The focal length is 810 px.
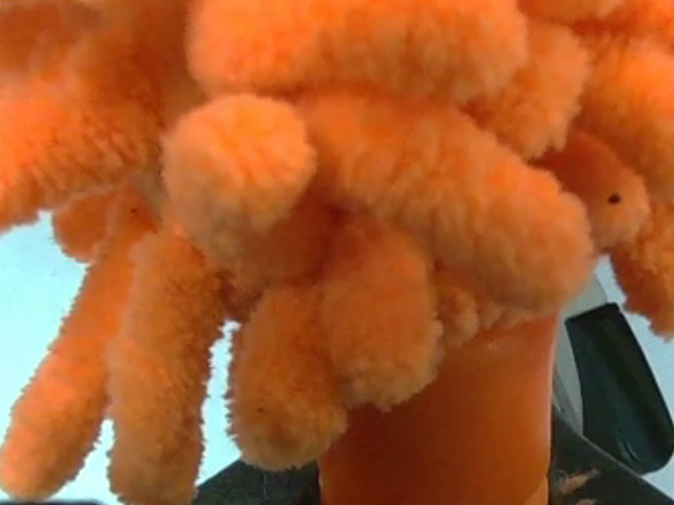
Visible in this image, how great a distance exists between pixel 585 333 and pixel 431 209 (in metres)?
0.25

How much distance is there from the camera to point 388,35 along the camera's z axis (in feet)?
0.18

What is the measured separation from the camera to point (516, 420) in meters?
0.08

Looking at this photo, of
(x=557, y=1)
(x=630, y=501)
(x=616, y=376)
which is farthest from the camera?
(x=616, y=376)

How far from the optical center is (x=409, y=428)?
0.243 feet

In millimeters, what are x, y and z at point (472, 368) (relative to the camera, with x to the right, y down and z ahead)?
(12, 10, 72)

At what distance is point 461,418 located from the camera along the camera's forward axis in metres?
0.07

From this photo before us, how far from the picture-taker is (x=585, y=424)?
292 mm

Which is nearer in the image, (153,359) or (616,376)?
(153,359)

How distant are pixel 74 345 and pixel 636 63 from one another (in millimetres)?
53

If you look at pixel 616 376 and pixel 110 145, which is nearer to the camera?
pixel 110 145

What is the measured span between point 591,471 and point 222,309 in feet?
0.17

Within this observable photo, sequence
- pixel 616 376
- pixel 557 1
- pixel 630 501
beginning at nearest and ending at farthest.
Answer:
pixel 557 1 → pixel 630 501 → pixel 616 376

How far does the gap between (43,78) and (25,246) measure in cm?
24.1

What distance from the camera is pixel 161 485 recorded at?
0.07m

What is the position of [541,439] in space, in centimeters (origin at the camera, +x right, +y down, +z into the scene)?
(2.1, 1.9, 8.0)

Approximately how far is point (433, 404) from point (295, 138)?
0.097ft

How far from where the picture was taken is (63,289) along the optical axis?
29.1 cm

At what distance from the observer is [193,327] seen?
0.219ft

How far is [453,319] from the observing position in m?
0.06

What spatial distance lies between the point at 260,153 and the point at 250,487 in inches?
1.90

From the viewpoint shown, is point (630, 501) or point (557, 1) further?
point (630, 501)

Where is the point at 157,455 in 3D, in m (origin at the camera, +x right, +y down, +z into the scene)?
(-0.015, 0.017, 0.068)
